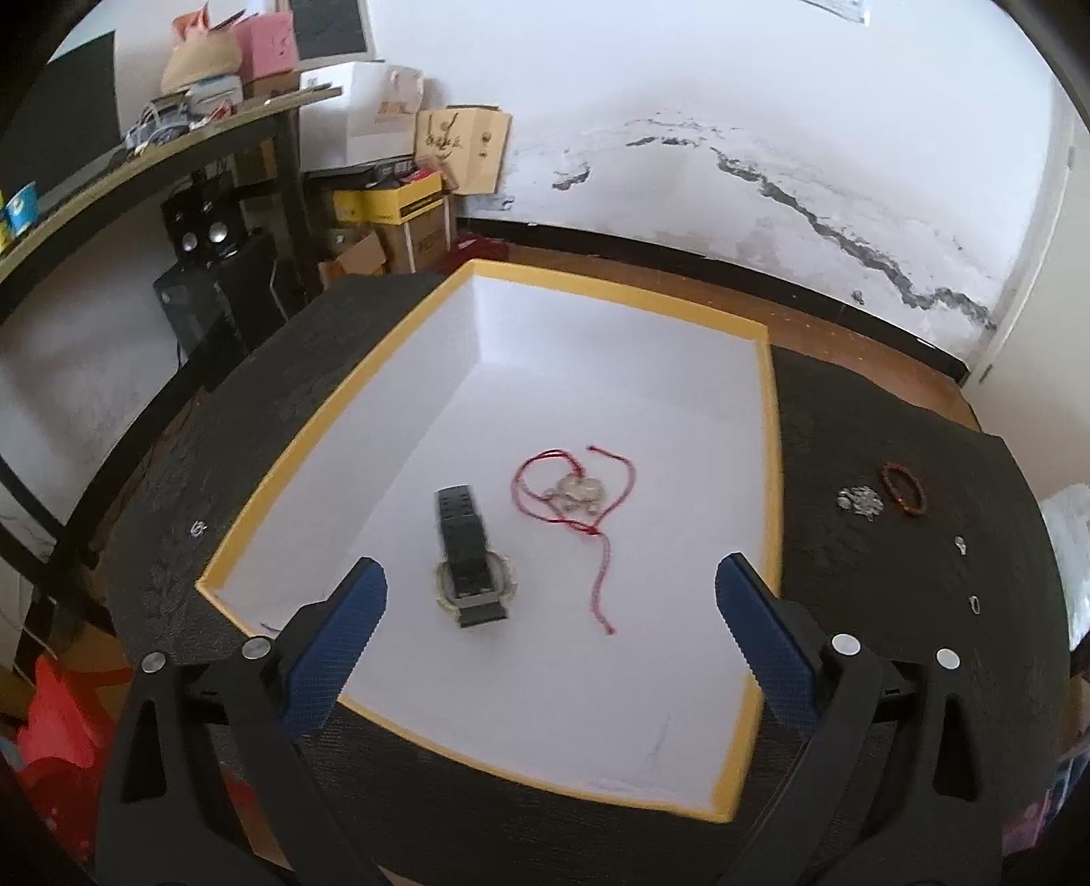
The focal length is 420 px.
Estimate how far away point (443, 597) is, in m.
0.242
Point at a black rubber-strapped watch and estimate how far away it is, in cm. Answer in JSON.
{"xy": [463, 536], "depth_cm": 21.1}
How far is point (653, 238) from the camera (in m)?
1.422
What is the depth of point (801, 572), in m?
0.265
